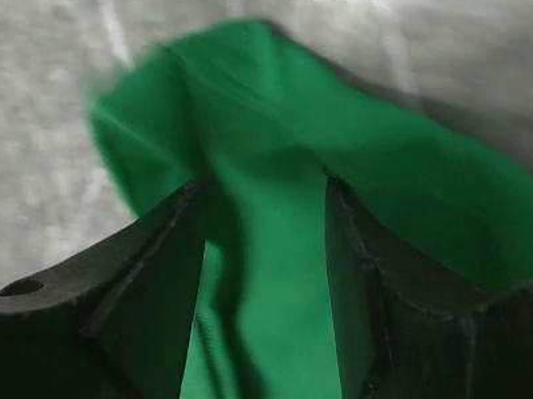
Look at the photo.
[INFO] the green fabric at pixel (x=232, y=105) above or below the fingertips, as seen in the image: above
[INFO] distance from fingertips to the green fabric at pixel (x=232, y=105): 0.029 m
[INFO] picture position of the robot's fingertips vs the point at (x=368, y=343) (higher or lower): higher
